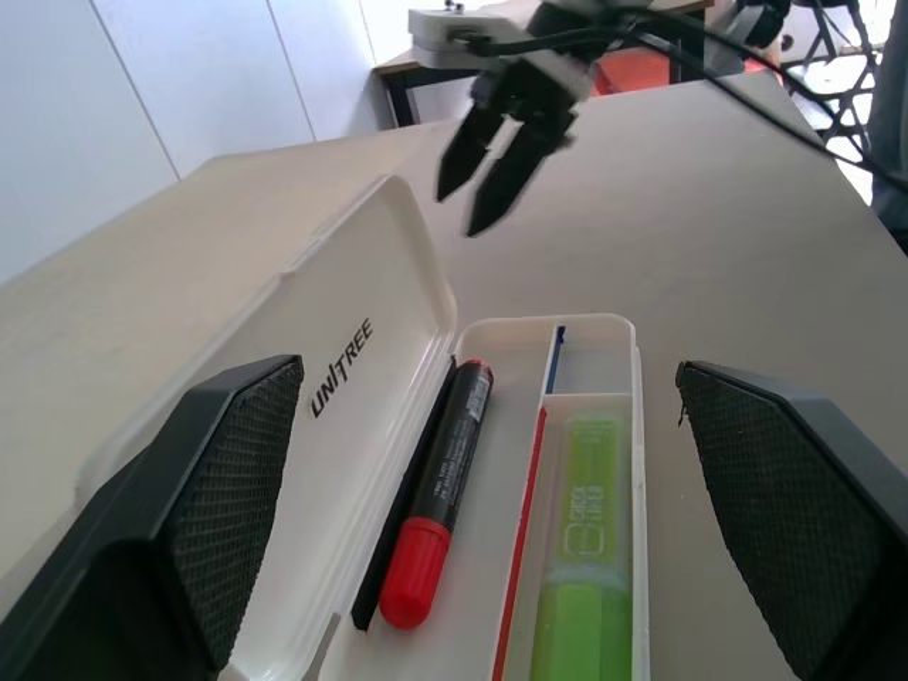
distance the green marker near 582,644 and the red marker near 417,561 0.056 m
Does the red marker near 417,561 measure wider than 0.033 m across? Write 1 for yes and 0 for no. 0
